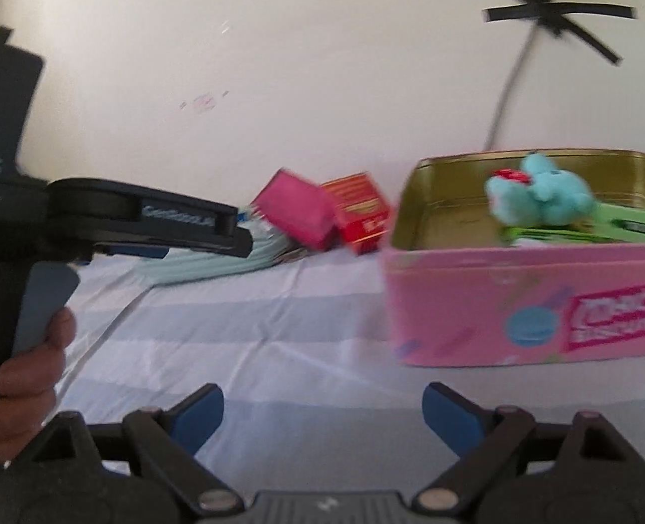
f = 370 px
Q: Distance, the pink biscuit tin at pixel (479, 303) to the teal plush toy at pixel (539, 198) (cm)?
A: It's about 19.5 centimetres.
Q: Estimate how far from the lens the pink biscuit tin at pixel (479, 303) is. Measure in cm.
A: Approximately 17.9 centimetres.
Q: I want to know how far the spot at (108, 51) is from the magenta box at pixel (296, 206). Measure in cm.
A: About 46.9 centimetres.
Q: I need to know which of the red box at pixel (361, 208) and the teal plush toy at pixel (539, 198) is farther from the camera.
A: I think the red box.
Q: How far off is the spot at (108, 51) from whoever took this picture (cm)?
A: About 49.6 centimetres from the camera.
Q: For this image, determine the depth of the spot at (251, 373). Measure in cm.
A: Estimated at 23.7 centimetres.
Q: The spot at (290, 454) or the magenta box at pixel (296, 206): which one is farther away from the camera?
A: The magenta box at pixel (296, 206) is further away.
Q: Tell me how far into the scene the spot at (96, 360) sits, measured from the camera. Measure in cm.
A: Estimated at 30.2 centimetres.
